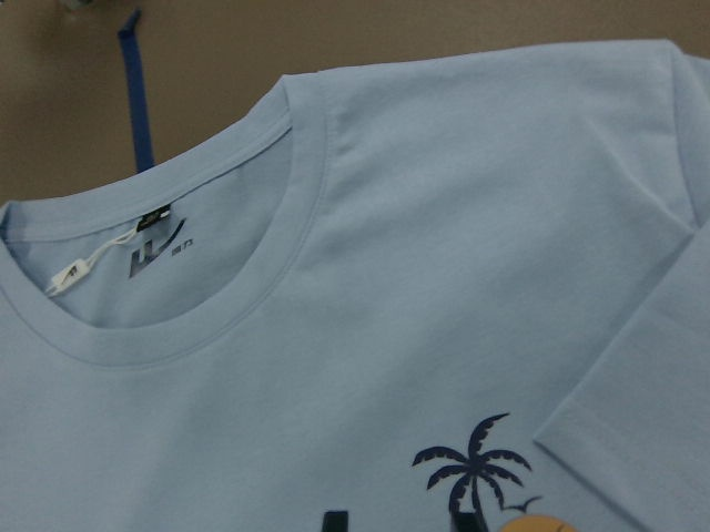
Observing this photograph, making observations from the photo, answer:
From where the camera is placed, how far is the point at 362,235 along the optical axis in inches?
8.78

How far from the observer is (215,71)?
268 mm

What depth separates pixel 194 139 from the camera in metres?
0.259

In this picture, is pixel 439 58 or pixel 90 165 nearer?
pixel 439 58

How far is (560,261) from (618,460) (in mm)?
74

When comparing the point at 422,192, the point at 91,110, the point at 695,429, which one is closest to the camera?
the point at 695,429

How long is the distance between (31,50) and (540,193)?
30.2 centimetres

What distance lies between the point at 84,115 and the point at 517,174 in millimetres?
230

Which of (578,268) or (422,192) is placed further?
(422,192)

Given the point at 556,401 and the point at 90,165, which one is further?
the point at 90,165

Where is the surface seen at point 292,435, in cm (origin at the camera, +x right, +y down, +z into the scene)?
(-2.6, 6.9, 20.6)

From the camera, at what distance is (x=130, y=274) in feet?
0.808

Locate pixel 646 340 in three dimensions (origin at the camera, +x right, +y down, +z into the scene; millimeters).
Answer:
(105, 28, 186)

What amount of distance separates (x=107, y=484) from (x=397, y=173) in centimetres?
18.4

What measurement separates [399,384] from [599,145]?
0.416ft

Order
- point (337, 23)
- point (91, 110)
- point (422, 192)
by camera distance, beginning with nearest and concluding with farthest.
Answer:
point (422, 192) < point (337, 23) < point (91, 110)

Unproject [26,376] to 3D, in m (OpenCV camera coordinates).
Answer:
(-0.157, 0.053, 0.243)

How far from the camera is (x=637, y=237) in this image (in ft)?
0.645

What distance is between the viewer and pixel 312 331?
0.709 feet

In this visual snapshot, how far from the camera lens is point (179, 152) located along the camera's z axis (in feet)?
0.850

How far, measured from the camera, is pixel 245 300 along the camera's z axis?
0.746 ft

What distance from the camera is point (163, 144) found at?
0.863ft

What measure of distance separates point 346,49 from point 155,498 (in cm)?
22.1
